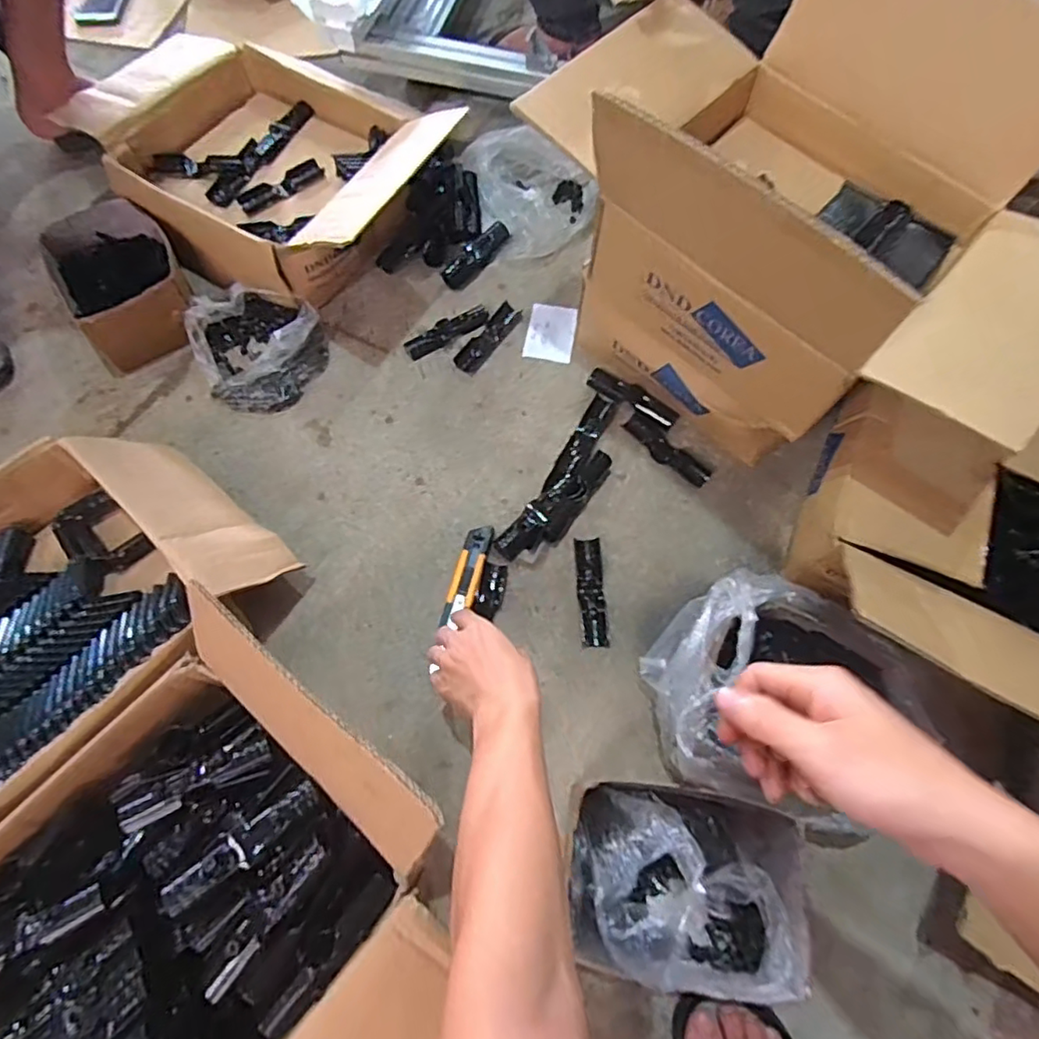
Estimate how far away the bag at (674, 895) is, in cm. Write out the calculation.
Endpoints: (568, 892), (804, 892)
True size: about 21.9 cm
Size in pixels = 804 - 568 = 236 px
Focal length: about 620 px
Distance = focal length * true size / size in pixels = 620 * 21.9 / 236 = 57.5 cm
